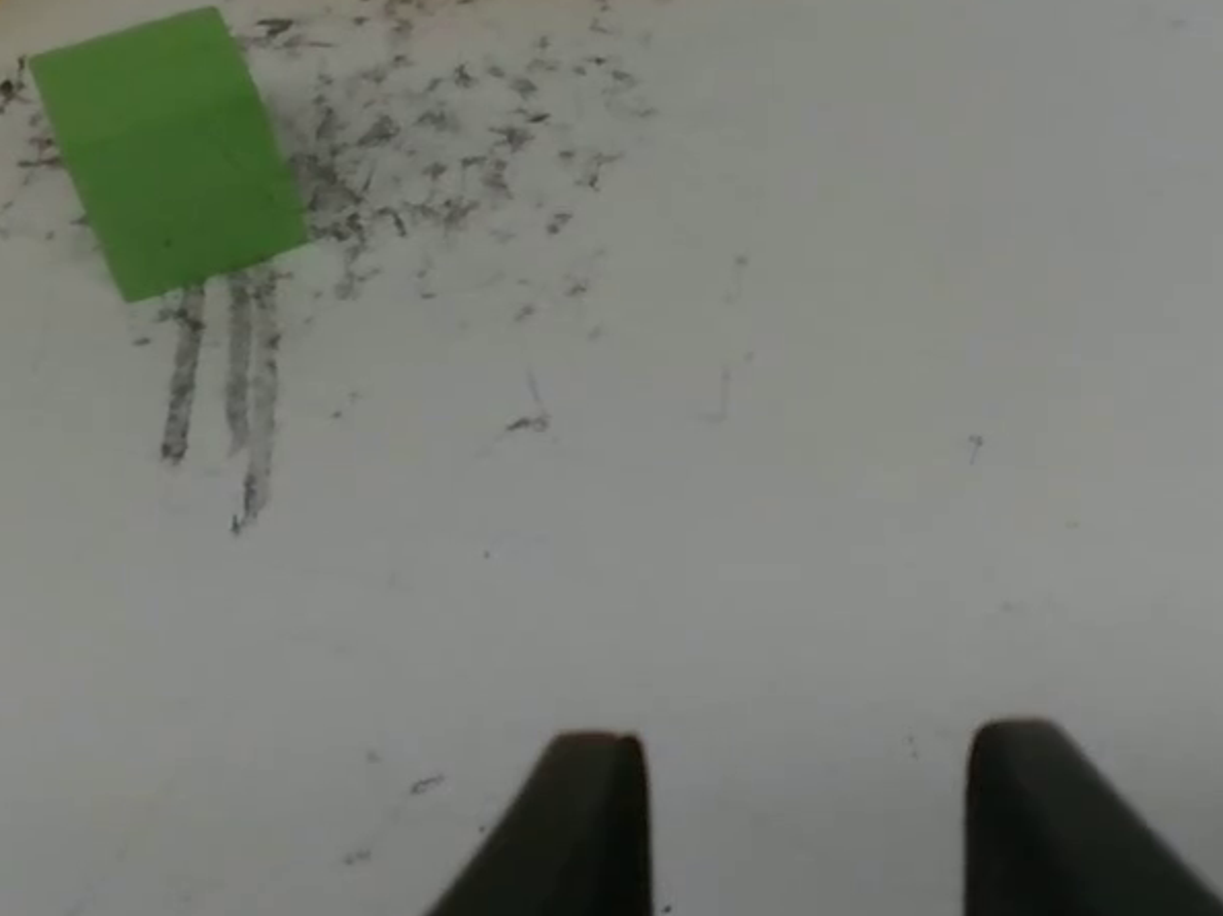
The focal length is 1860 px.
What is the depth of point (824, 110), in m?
0.374
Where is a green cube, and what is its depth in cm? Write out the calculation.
Pixel: (159, 120)
Edge pixels: (119, 32), (222, 273)
Size in the image = sqrt((222 - 119)^2 + (273 - 32)^2) = 262 px
Actual size: about 4.7 cm
Depth = focal length * actual size / size in the image = 1860 * 4.7 / 262 = 33.4 cm
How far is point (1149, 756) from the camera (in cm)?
25.7
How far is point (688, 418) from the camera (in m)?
0.312
